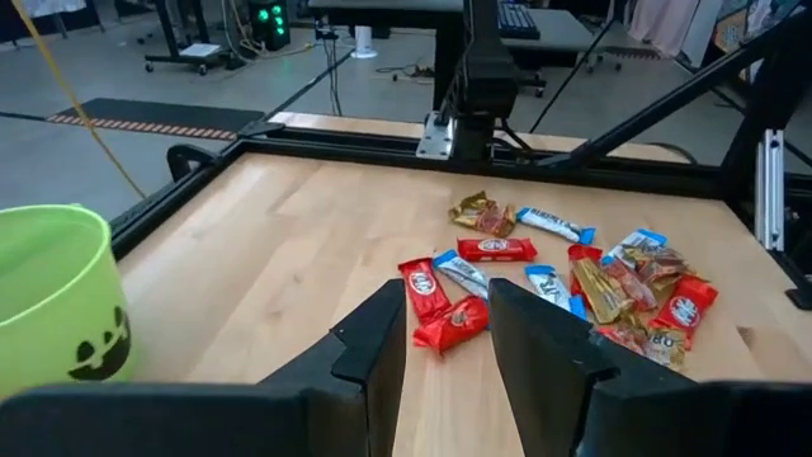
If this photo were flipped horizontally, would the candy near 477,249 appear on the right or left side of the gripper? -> left
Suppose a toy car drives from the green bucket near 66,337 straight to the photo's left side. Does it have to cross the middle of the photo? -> no
